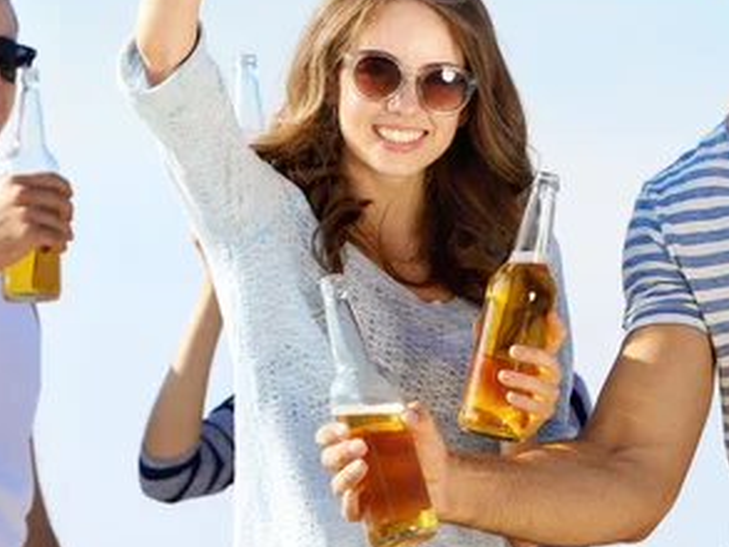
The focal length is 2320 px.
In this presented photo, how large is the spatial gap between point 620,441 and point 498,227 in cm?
61

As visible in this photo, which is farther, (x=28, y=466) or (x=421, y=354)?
(x=28, y=466)

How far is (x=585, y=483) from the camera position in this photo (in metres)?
4.85

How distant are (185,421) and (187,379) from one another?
121 millimetres

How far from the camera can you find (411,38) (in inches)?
202

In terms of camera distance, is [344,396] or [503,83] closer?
[344,396]

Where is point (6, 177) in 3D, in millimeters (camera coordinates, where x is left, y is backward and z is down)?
(977, -6332, -261)

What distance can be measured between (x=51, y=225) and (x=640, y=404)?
1.99 metres

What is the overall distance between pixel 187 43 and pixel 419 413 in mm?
948

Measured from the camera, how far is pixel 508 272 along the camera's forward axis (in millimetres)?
4813

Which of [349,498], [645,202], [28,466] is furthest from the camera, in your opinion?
[28,466]

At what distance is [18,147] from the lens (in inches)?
259

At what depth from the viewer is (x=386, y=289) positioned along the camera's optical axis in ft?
16.4

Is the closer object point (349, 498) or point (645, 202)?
point (349, 498)

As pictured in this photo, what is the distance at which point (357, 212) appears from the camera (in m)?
5.05

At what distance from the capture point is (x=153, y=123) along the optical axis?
481cm

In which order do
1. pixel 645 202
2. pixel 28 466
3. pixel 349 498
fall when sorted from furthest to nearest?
pixel 28 466 > pixel 645 202 > pixel 349 498

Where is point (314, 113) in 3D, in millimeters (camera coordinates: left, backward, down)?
(112, -5219, -362)

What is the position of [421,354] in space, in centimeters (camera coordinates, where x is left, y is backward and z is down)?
(-12, -494, 17)

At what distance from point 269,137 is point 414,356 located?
64 centimetres

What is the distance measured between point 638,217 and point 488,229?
0.35 metres

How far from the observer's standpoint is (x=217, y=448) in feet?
21.4

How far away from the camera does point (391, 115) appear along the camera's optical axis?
5.05 m
